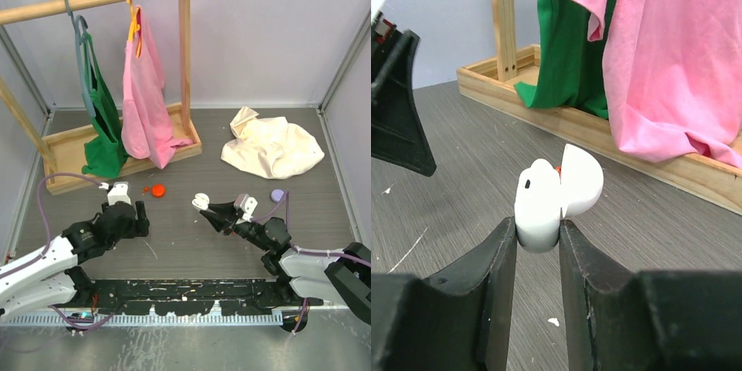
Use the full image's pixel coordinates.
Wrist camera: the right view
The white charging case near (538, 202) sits 0.13 meters from the camera.
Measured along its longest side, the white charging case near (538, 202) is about 0.05 meters.
